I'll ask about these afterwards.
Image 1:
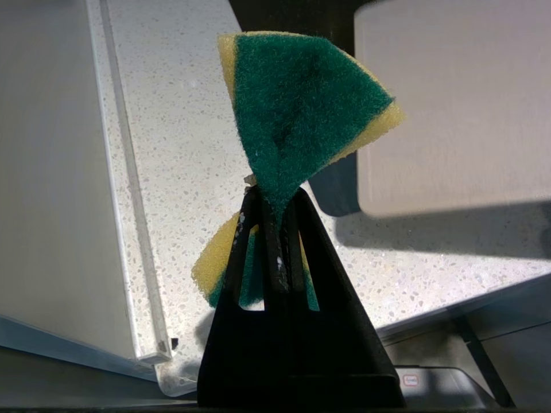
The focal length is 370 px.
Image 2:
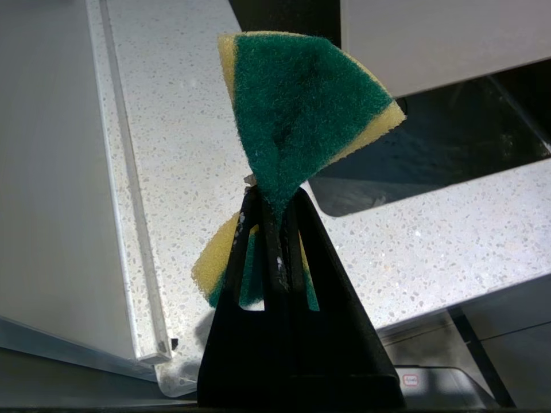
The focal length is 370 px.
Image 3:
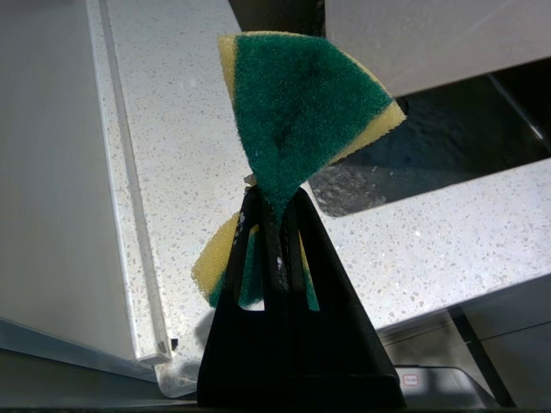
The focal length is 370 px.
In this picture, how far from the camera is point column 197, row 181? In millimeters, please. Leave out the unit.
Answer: 351
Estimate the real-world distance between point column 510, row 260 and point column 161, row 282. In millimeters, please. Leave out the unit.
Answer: 292
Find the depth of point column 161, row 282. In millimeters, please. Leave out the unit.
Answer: 305
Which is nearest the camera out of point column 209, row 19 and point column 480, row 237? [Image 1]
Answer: point column 480, row 237
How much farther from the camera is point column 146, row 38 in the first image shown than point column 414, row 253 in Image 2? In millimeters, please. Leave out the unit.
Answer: 127
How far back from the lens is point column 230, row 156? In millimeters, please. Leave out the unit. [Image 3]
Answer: 366
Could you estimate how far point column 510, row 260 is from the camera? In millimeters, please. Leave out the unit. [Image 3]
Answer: 327
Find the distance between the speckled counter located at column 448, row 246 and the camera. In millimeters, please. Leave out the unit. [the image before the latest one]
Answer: 330
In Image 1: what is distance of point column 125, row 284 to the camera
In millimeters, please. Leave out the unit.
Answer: 293
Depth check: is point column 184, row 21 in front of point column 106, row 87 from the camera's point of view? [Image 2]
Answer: No.
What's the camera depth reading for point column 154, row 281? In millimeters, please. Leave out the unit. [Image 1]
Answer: 303
